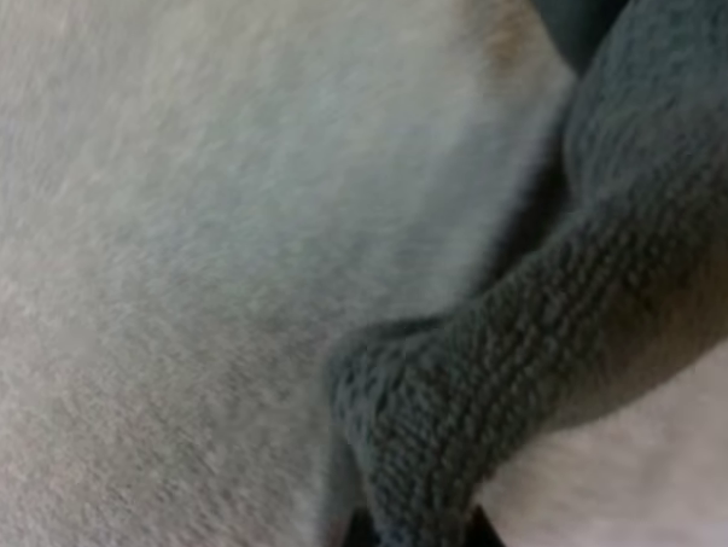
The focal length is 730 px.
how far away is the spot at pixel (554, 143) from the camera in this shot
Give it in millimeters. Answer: I'd estimate 305 millimeters.
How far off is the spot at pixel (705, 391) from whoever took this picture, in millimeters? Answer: About 293 millimeters from the camera.
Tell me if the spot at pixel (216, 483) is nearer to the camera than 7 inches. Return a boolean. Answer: False
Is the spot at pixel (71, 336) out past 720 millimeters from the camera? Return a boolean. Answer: False
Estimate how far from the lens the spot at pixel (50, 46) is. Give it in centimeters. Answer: It's 33.3 centimeters away.
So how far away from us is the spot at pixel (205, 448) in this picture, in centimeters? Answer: I'd say 31.7 centimeters.
